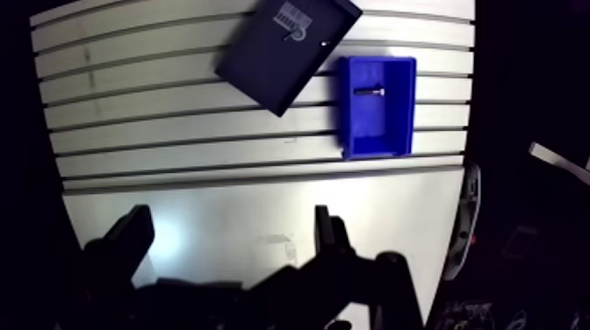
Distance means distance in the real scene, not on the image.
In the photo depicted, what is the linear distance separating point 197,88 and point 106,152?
0.692ft

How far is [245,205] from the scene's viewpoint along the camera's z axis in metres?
0.590

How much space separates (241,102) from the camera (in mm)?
527

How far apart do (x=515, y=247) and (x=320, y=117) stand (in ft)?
7.211

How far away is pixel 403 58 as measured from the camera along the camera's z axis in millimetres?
448

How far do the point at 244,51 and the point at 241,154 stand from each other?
0.173 m

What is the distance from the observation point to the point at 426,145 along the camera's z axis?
58.0 cm

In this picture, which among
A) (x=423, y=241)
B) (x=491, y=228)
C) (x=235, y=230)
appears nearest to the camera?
(x=235, y=230)

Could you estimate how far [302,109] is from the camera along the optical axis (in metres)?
0.540

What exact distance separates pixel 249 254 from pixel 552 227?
2443 millimetres

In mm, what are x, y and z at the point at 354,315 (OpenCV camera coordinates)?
(146, 330, 728)

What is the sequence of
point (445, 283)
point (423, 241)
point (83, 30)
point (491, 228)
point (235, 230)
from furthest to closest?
point (445, 283)
point (491, 228)
point (423, 241)
point (235, 230)
point (83, 30)

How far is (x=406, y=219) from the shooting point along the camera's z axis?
0.629 meters

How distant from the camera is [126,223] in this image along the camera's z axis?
142 mm

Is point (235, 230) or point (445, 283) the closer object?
point (235, 230)

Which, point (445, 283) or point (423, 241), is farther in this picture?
point (445, 283)

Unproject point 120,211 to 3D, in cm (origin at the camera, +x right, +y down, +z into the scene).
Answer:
(-32.2, 7.0, 57.5)

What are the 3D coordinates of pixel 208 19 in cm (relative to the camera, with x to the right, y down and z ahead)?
(-13.0, -24.1, 47.6)

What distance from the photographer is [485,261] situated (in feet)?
6.524

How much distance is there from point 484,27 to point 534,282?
6.925 ft

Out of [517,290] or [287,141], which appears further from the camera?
[517,290]

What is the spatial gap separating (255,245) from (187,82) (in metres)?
0.320

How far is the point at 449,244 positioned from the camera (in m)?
0.687
